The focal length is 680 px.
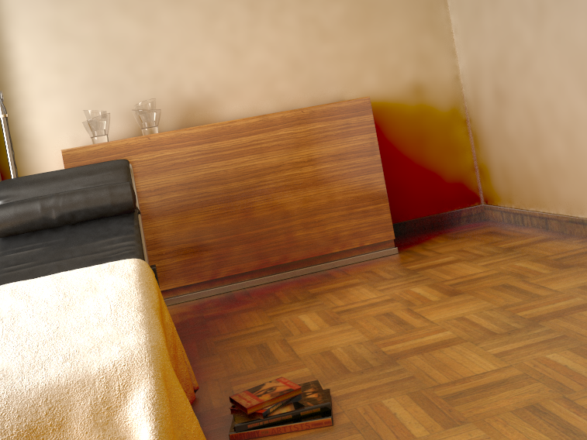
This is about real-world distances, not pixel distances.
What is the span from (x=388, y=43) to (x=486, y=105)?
71cm

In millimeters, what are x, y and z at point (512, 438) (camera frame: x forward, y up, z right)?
(1665, -501, 508)

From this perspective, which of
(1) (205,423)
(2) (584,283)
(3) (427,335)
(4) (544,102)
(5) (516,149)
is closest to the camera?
(1) (205,423)

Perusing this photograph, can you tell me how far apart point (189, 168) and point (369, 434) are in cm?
209

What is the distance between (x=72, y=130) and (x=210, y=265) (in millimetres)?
1128

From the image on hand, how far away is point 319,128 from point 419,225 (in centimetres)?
106

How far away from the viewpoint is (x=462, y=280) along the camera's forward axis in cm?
309

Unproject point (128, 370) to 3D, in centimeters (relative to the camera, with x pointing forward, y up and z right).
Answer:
(155, -33, -36)

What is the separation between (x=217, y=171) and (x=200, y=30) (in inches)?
37.0

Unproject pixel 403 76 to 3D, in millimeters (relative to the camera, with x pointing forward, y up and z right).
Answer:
(4267, 908, 698)

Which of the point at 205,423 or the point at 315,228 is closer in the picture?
the point at 205,423

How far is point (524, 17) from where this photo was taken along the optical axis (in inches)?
139

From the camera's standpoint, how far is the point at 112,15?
385cm

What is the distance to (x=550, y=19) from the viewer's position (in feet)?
10.9

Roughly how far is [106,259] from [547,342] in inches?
62.5

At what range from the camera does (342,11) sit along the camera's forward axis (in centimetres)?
414

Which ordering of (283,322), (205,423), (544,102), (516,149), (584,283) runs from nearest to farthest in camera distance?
(205,423)
(584,283)
(283,322)
(544,102)
(516,149)

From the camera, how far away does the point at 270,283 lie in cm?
374

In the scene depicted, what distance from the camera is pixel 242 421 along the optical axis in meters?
1.93

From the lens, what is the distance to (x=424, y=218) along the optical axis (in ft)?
14.4

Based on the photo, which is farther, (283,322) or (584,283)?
(283,322)

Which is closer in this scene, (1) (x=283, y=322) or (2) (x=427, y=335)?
(2) (x=427, y=335)

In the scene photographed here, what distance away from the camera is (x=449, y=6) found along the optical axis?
4.28m
